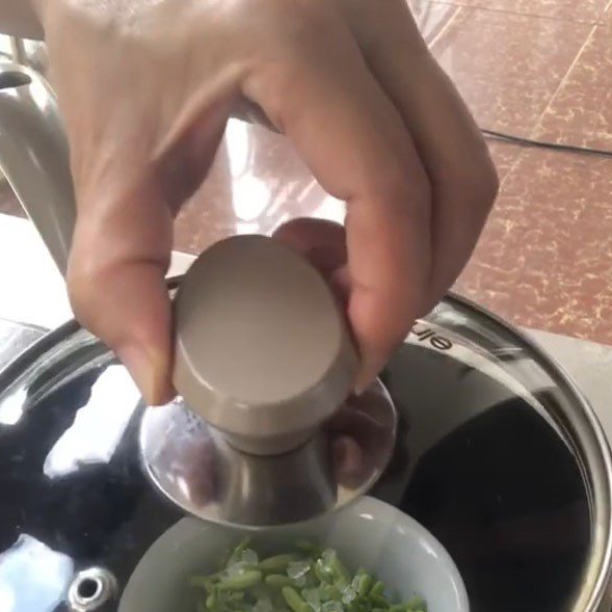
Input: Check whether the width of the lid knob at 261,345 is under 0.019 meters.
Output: no
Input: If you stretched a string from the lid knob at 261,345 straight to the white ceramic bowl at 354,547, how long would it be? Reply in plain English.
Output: Estimated: 0.113 meters.
